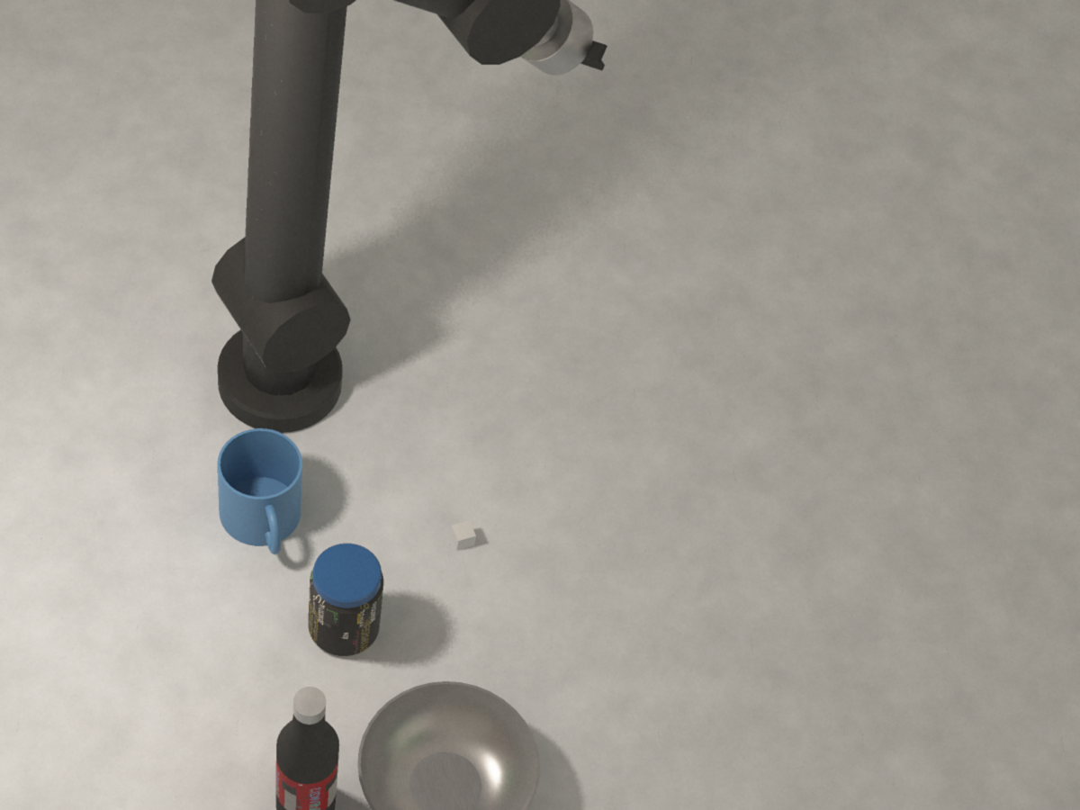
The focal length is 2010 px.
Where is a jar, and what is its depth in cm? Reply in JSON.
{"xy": [345, 599], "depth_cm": 203.8}
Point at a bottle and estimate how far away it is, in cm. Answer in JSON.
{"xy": [307, 756], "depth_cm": 189.1}
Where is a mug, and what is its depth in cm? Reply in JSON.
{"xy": [260, 476], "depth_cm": 224.2}
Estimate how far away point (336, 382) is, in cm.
229.1
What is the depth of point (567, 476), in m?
2.295
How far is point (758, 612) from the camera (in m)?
2.221
